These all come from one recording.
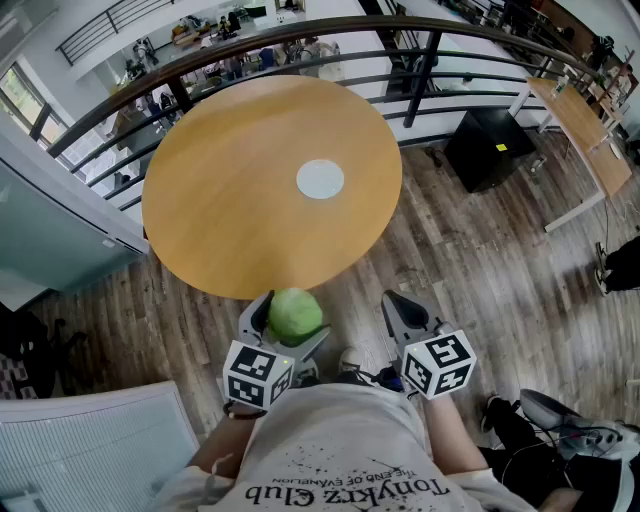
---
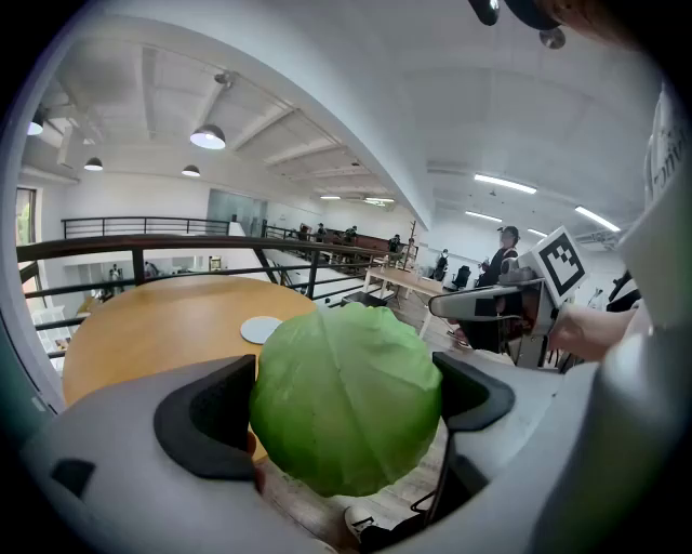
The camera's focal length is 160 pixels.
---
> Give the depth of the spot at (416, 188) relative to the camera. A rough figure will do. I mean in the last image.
about 12 ft
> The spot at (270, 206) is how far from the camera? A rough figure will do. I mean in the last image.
about 22 ft
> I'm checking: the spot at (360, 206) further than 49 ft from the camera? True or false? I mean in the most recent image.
false
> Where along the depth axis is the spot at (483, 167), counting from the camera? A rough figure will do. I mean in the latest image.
about 9 ft
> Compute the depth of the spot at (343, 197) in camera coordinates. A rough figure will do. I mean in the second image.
about 22 ft
